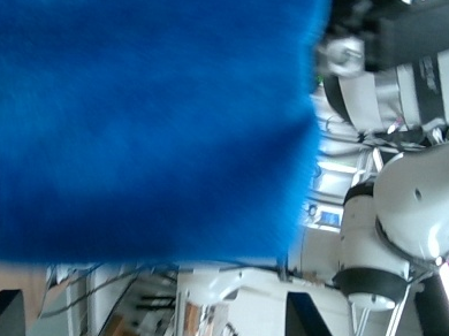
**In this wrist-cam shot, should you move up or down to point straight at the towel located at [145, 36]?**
up

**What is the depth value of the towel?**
0.127 metres

